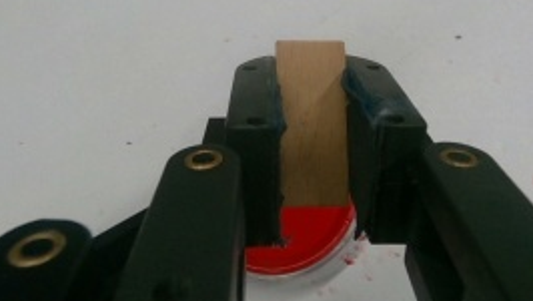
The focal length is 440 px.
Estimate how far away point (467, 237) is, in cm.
6.1
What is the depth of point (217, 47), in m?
0.24
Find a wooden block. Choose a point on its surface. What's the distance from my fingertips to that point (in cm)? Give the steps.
Where the fingertips would meet: pixel (304, 103), depth ~ 10.8 cm
Wooden block: pixel (309, 61), depth ~ 10.4 cm
Forward = object depth - fingertip depth = 10.4 - 10.8 = -0.4 cm
Right of the fingertips ~ 0.1 cm
Down from the fingertips ~ -1.0 cm
Straight-line distance = sqrt(forward**2 + right**2 + down**2) = sqrt((-0.4)**2 + 0.1**2 + (-1.0)**2) = 1.1 cm
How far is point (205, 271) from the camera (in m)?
0.05
